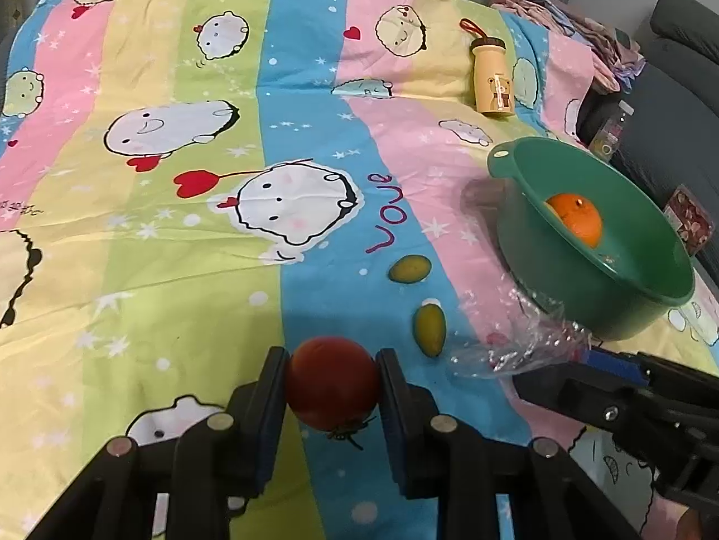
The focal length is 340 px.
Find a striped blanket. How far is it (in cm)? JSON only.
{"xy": [168, 298], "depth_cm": 19.3}
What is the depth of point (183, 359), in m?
0.169
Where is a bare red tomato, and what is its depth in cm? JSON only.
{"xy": [333, 382], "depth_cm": 10.3}
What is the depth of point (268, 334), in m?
0.188
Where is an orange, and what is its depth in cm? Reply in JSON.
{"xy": [574, 211], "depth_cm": 24.3}
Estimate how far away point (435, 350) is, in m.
0.187
